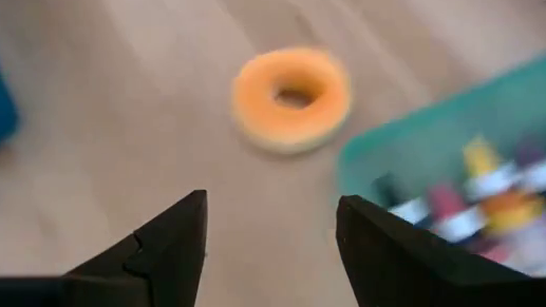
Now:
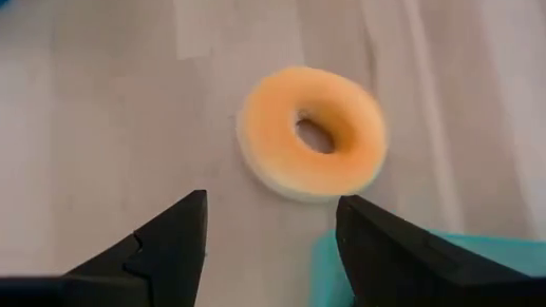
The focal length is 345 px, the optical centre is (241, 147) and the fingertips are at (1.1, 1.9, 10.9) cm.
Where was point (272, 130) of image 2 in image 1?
[261, 110]
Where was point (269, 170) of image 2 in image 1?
[272, 138]
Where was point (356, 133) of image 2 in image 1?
[320, 83]
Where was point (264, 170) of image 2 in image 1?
[268, 140]
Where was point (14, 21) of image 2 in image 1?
[32, 134]
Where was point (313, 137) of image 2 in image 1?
[293, 100]
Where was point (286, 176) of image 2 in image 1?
[286, 136]
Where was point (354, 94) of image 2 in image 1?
[305, 55]
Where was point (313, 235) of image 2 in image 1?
[324, 172]
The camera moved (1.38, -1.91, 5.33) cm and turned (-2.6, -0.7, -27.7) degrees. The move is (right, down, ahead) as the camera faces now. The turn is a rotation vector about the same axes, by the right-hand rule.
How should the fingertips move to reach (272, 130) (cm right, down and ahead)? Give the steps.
Same point in image 1: (261, 110)
Lens distortion: small
Without the rotation = (261, 110) rotated by (2.6, 0.7, 27.7) degrees = (284, 109)
Disparity in y = 109 - 130 = -21 px
Pixels from centre = 109 - 147 = -38 px
Depth = (focal length * move down - pixels from centre * move ahead) / disparity = (345 * (-1.91) - (-38) * 5.33) / (-21) = (-658.95 - (-202.54)) / (-21) = -456.41 / (-21) = 21.7 cm
Right of the camera = (x - centre x) * depth / focal length = (272 - 241) * 21.7 / 345 = 1.9 cm
Down from the camera = (y - centre y) * depth / focal length = (130 - 147) * 21.7 / 345 = -1.1 cm
Offset = (right, down, depth) - fingertips = (1.9, -1.1, 21.7) - (1.1, 1.9, 10.9) = (0.8, -3.0, 10.8) cm
If I closed now, would that point be between the fingertips? no
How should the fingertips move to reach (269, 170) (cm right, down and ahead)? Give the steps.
Same point in image 1: (272, 138)
Lens distortion: small
Without the rotation = (272, 138) rotated by (2.6, 0.7, 27.7) degrees = (280, 139)
Disparity in y = 139 - 170 = -31 px
Pixels from centre = 139 - 147 = -8 px
Depth = (focal length * move down - pixels from centre * move ahead) / disparity = (345 * (-1.91) - (-8) * 5.33) / (-31) = (-658.95 - (-42.64)) / (-31) = -616.31 / (-31) = 19.9 cm
Right of the camera = (x - centre x) * depth / focal length = (269 - 241) * 19.9 / 345 = 1.6 cm
Down from the camera = (y - centre y) * depth / focal length = (170 - 147) * 19.9 / 345 = 1.3 cm
Offset = (right, down, depth) - fingertips = (1.6, 1.3, 19.9) - (1.1, 1.9, 10.9) = (0.5, -0.6, 9.0) cm
If I closed now, would that point be between the fingertips? no
